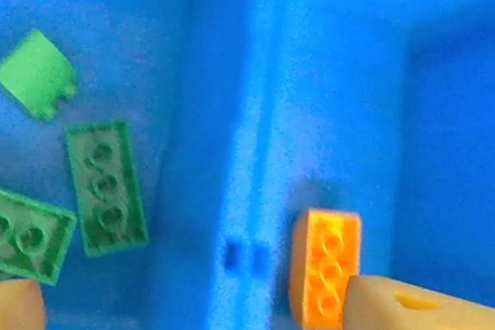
Q1. If the green brick @ 19,235 were pushed sideways toward the image's nearest edge, would it go left or right?
A1. left

Q2. Between the green brick @ 19,235 and the image centre, which has the smaller pixel x-coordinate, the centre or the object?
A2. the object

Q3. In image coordinates where y increases downward, which object has the smaller y value: the green brick @ 19,235 or the small green lego @ 99,146?
A3. the small green lego

Q4. Should a hand pushing the small green lego @ 99,146 toward the gripper rest on its left side, camera's view?
A4. yes

